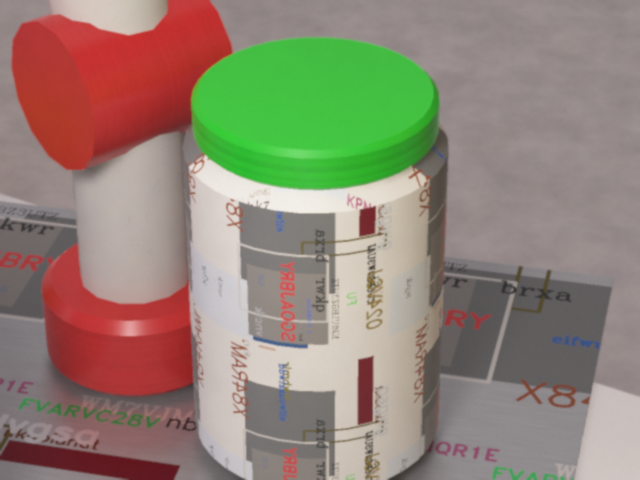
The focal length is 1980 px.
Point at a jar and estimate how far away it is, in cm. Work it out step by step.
Pixel: (316, 259)
Edge pixels: (188, 258), (444, 258)
Size in the image = 444 - 188 = 256 px
True size: about 8.7 cm
Depth = focal length * true size / size in the image = 1980 * 8.7 / 256 = 67.3 cm
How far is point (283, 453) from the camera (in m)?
0.686
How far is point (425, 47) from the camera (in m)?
2.677
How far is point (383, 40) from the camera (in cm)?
269.5
